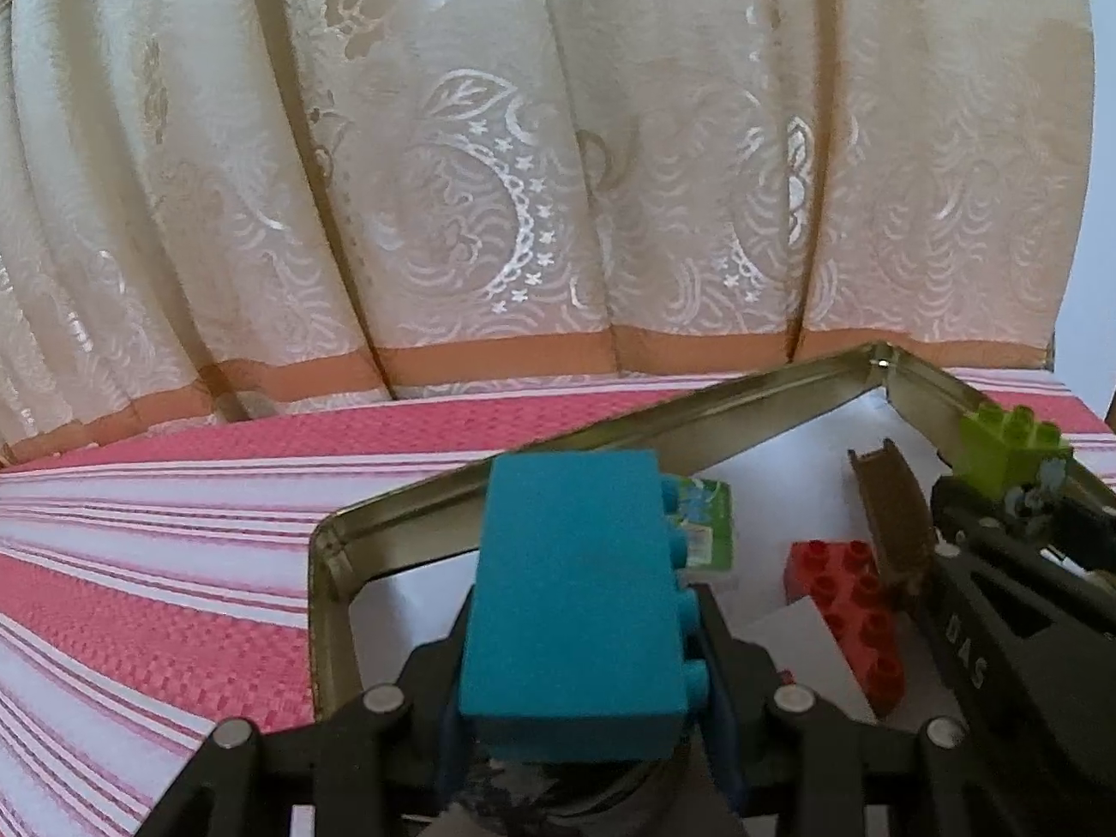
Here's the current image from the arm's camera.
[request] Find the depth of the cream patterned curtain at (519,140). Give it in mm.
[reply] approx. 229 millimetres
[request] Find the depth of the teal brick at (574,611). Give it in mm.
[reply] approx. 90 millimetres
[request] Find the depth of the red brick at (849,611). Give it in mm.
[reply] approx. 148 millimetres
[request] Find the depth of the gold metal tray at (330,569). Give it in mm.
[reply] approx. 165 millimetres
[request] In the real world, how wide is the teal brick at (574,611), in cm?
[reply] approx. 4.2 centimetres
